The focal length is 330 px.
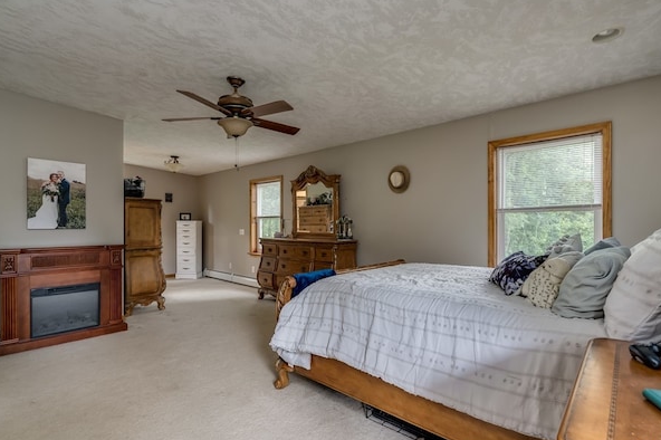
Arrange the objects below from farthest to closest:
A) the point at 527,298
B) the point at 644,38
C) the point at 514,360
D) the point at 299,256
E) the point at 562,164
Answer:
the point at 299,256 > the point at 562,164 > the point at 644,38 > the point at 527,298 > the point at 514,360

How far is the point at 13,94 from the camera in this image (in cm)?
336

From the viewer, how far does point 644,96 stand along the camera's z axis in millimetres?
2929

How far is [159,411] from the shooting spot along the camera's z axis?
7.18ft

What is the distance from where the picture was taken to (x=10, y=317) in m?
3.20

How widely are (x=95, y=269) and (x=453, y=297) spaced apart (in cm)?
389

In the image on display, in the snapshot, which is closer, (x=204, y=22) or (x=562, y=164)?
(x=204, y=22)

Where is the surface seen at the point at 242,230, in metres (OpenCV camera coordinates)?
(-1.89, 0.23, 7.10)

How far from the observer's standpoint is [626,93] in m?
3.01

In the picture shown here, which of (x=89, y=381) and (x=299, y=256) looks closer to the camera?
(x=89, y=381)

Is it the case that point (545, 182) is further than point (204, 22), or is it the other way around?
point (545, 182)

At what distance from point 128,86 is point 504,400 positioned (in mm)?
3780

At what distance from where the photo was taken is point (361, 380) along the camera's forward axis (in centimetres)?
211

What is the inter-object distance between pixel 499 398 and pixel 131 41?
3.17 m

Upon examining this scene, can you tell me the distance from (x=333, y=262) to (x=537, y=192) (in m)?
2.59

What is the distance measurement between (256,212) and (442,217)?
399 centimetres

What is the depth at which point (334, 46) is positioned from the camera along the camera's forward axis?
2442mm

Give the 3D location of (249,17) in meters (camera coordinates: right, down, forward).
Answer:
(-0.51, -1.28, 2.10)

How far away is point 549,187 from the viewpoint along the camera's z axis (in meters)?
3.46

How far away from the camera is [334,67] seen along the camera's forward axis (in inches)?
109

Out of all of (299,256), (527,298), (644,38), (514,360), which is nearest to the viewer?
(514,360)

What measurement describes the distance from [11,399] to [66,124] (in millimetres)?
2818

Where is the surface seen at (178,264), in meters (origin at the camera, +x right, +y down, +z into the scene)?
(-3.62, 1.05, 7.81)
